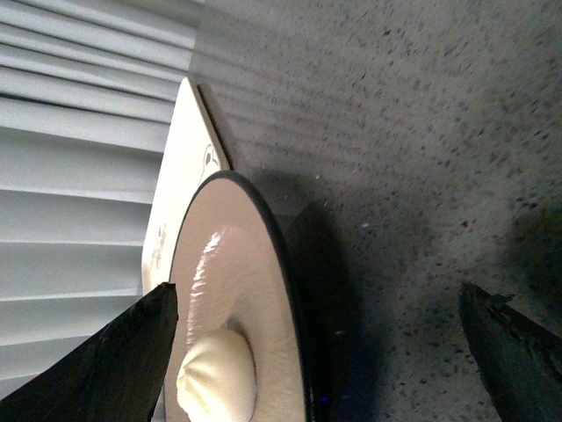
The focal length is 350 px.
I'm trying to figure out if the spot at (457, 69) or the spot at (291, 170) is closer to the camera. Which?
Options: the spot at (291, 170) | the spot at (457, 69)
the spot at (457, 69)

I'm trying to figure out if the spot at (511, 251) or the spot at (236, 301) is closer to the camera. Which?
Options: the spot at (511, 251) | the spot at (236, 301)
the spot at (511, 251)

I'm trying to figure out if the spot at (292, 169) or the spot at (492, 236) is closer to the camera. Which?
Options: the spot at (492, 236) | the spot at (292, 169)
the spot at (492, 236)

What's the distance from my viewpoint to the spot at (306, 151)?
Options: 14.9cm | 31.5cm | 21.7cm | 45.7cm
21.7cm

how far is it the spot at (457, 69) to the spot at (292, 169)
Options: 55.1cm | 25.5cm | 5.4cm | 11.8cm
11.8cm

